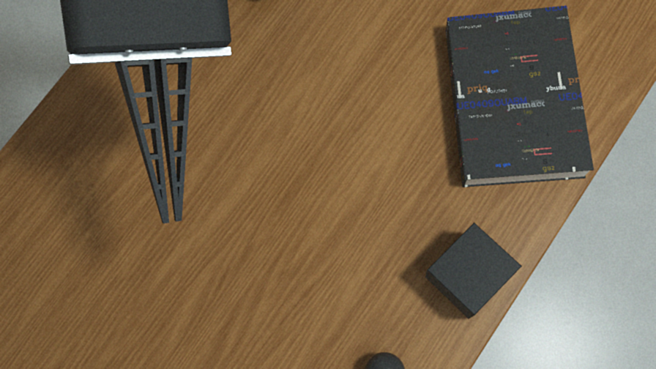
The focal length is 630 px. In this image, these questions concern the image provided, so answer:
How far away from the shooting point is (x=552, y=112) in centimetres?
64.3

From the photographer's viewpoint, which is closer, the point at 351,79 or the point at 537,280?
the point at 351,79

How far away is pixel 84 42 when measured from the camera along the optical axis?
38.4cm

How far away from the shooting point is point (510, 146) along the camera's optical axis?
63.8cm

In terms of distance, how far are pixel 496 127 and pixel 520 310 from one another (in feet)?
2.702

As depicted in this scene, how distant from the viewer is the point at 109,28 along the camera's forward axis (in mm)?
388

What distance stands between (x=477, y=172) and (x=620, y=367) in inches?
35.47

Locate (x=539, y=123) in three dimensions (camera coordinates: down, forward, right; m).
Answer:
(-0.062, 0.641, 0.215)

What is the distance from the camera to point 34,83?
64.81 inches

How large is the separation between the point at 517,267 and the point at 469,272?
1.71 inches

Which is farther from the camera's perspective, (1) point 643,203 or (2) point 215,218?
(1) point 643,203

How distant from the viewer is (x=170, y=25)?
15.90 inches

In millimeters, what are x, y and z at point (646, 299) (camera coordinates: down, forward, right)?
(242, 1337, 672)

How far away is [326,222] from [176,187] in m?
0.261

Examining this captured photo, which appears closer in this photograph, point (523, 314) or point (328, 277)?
point (328, 277)

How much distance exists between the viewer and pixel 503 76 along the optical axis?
0.659m

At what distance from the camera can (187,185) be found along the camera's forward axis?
69.9cm
